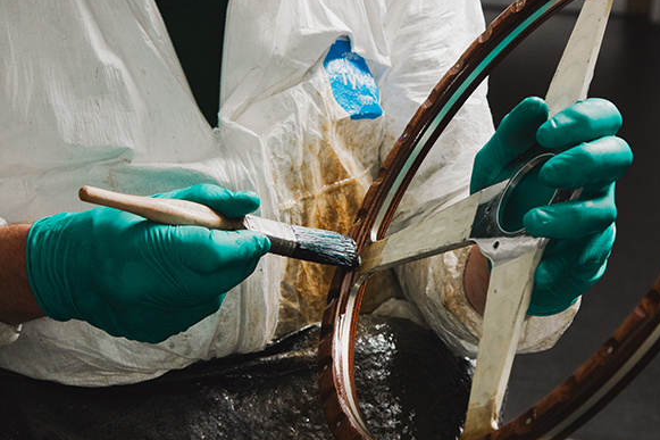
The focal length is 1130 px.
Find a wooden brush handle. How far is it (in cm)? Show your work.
Position in the image: (161, 209)
Edges: (77, 192), (243, 225)
Size in the image = √((243 - 77)² + (225 - 192)²) = 169 px
Physical size ≈ 10.7 cm
Distance = focal length · physical size / size in the image = 1130 · 10.7 / 169 = 71.5 cm
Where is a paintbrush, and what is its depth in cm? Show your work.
Position in the image: (217, 221)
Edges: (81, 191), (358, 255)
Size in the image = √((358 - 81)² + (255 - 191)²) = 284 px
Physical size ≈ 18.9 cm
Distance = focal length · physical size / size in the image = 1130 · 18.9 / 284 = 75.2 cm
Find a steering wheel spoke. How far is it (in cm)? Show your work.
Position in the image: (499, 340)
Edges: (474, 438), (537, 240)
Size in the image = √((537 - 474)² + (438 - 240)²) = 208 px
Physical size ≈ 12.2 cm
Distance = focal length · physical size / size in the image = 1130 · 12.2 / 208 = 66.3 cm
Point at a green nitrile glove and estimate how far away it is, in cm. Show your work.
Position in the image: (141, 266)
Edges: (30, 280), (268, 248)
Size in the image = √((268 - 30)² + (280 - 248)²) = 240 px
Physical size ≈ 16.3 cm
Distance = focal length · physical size / size in the image = 1130 · 16.3 / 240 = 76.7 cm
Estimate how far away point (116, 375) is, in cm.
84.7
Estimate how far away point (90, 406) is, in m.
0.828
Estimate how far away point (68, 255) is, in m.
0.771
